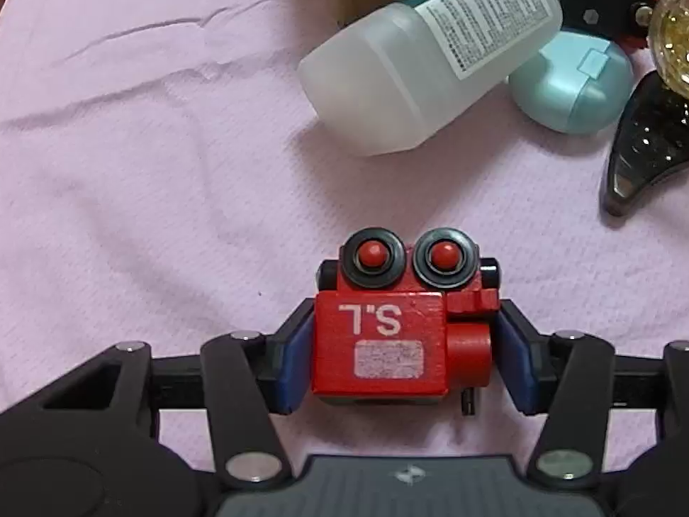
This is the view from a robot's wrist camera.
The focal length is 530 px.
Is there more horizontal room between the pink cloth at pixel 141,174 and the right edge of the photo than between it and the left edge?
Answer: yes
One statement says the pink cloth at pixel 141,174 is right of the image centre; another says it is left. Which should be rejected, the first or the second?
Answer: the first
